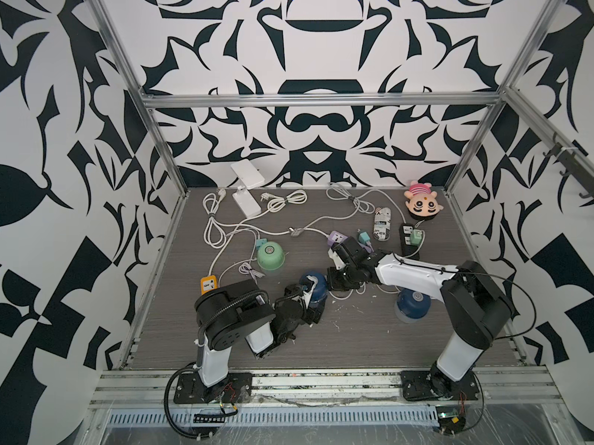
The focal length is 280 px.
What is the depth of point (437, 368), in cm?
65.9
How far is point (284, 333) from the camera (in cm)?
71.1
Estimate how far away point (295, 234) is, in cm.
104.9
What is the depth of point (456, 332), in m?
0.51
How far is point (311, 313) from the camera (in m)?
0.81
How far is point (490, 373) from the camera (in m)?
0.79
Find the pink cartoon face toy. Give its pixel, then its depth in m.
(421, 203), 1.065 m
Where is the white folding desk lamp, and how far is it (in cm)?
(249, 178), 91.0 cm
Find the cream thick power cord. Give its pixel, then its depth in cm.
(296, 231), 104.9 cm
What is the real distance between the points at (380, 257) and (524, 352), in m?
0.62
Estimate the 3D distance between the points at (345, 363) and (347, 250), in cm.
33.2
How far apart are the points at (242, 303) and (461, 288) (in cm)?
40.7
